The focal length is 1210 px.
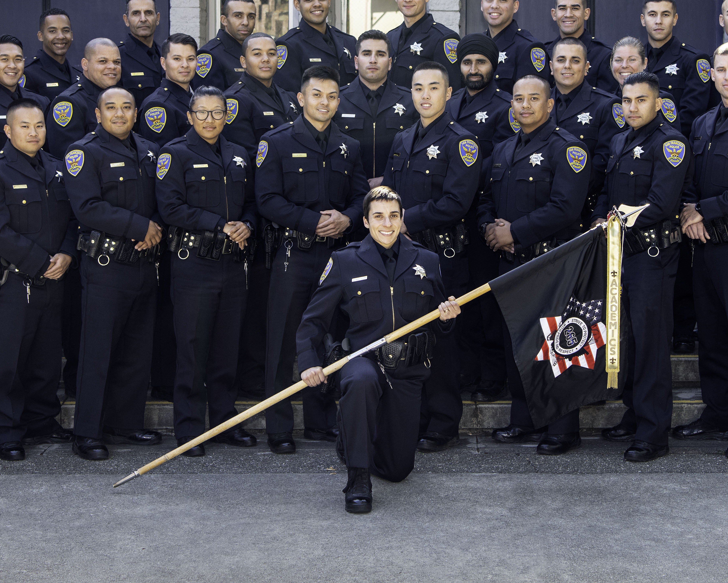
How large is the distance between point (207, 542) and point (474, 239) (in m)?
2.81

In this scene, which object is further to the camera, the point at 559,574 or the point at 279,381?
the point at 279,381

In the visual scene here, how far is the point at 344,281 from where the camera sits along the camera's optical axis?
6.15 m

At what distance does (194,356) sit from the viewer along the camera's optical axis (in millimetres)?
6728

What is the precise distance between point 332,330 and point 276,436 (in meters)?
0.74

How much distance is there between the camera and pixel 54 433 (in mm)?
7009

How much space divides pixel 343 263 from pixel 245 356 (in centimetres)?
147

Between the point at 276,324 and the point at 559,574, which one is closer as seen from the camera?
the point at 559,574

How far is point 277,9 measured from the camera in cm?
1099

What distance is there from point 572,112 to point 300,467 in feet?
8.83

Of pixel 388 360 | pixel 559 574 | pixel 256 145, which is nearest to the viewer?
pixel 559 574

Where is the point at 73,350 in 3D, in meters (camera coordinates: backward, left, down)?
(-7.40, 1.77, 0.36)

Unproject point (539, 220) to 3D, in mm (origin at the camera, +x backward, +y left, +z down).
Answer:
(-6627, -964, -393)

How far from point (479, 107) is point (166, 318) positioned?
7.62 feet

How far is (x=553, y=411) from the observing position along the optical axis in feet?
20.3

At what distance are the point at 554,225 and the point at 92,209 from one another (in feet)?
8.27

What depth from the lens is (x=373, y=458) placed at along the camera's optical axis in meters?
6.03

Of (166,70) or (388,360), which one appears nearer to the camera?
(388,360)

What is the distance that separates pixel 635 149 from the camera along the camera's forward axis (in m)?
6.52

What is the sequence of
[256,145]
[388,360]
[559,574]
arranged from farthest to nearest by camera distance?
[256,145]
[388,360]
[559,574]

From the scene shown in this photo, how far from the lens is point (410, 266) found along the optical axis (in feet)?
20.3

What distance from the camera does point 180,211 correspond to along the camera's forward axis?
6591 millimetres

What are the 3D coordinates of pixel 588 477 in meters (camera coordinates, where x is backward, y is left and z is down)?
(-6.18, -1.15, 0.94)
